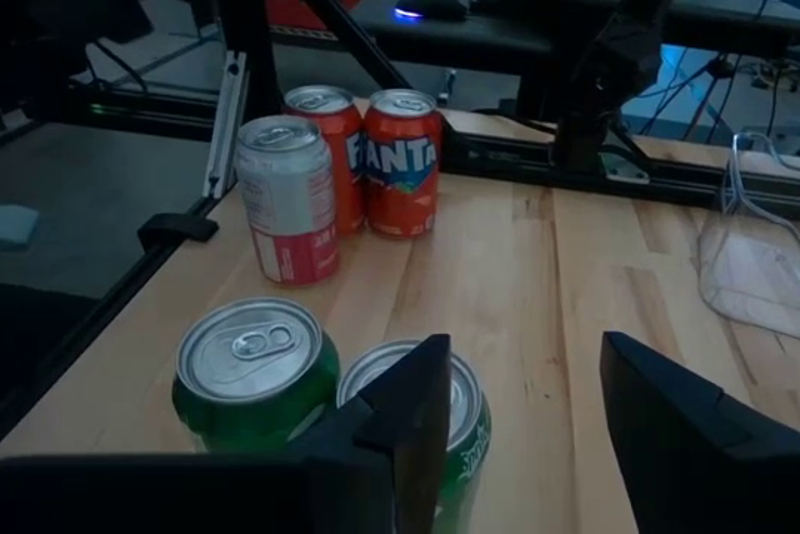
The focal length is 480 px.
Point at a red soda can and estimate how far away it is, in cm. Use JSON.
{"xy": [322, 103], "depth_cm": 38.3}
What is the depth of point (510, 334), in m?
0.381
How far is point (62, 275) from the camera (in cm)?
146.9
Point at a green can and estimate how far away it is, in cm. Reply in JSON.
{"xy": [470, 414], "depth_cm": 18.0}
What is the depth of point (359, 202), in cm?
43.6
